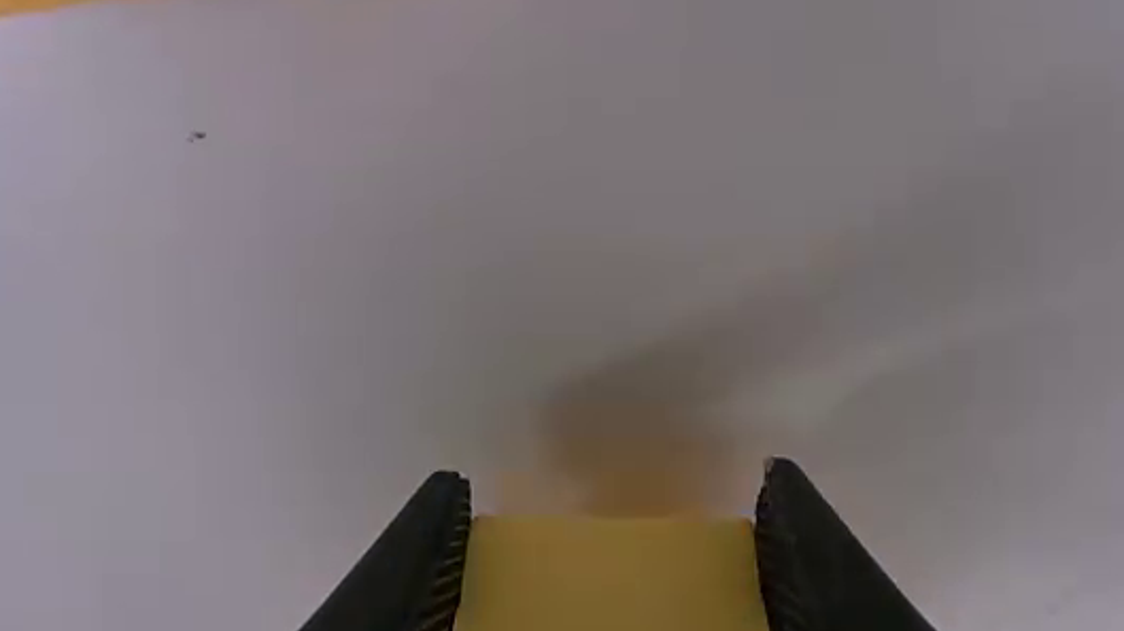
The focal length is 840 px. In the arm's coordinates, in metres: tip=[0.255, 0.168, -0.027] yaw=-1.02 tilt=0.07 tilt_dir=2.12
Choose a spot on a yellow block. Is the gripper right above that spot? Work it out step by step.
Yellow block: at (585, 612)
Spot straight below the gripper: (610, 514)
Error right in the image ~ -0.002 m
Error up in the image ~ 0.001 m
Image right, in the arm's axes = (cos(yaw), sin(yaw)) = (cos(-1.02), sin(-1.02)) = (0.523, -0.852)
Image up, in the arm's axes = (-sin(yaw), cos(yaw)) = (0.852, 0.523)
Move = error right * image right + error up * image up = -0.002 * (0.523, -0.852) + 0.001 * (0.852, 0.523) = (0.000, 0.002) m
New position = tip + move = (0.255, 0.168) + (0.000, 0.002) = (0.255, 0.170) m
Length of the move = sqrt(0.000**2 + 0.002**2) = 0.002 m
Lined up (within 0.02 m)? 0.002 < 0.02, so yes
